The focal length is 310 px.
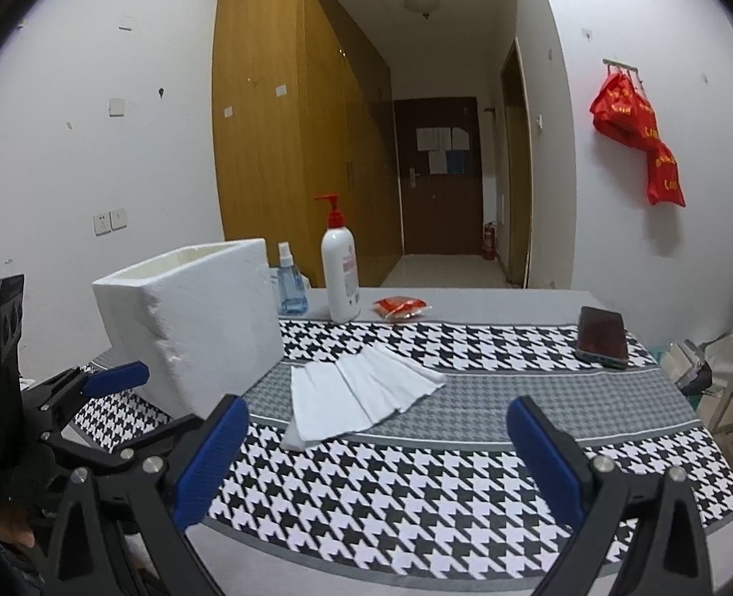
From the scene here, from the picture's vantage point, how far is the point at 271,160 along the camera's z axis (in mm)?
1485

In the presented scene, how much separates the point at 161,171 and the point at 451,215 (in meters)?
3.31

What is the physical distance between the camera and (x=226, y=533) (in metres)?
0.16

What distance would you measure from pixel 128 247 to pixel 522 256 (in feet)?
9.58

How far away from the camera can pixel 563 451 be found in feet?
0.22

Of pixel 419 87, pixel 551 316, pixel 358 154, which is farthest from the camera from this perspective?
pixel 419 87

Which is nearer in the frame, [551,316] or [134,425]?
[134,425]

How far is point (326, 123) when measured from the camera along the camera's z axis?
1664 mm

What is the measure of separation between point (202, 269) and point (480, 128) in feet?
12.86

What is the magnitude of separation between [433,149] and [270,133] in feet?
8.71

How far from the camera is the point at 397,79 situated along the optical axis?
3.26 metres

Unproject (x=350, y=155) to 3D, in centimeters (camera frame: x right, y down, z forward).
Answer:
(-12.1, -104.6, 211.0)

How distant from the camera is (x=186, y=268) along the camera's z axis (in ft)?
0.83

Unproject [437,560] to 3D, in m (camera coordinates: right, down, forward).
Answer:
(0.043, 0.166, 0.141)

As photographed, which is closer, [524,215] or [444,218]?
[524,215]

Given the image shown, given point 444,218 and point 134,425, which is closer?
point 134,425

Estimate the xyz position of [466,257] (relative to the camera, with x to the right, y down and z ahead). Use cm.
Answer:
(125.6, -51.2, 374.4)

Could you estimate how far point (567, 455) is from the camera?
0.07 m

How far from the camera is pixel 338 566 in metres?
0.14

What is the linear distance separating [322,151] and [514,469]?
5.921 feet

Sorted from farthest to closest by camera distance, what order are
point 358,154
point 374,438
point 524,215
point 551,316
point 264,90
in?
point 524,215 > point 358,154 > point 264,90 > point 551,316 > point 374,438

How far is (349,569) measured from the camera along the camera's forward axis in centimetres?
14.0

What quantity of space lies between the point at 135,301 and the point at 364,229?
7.686 ft
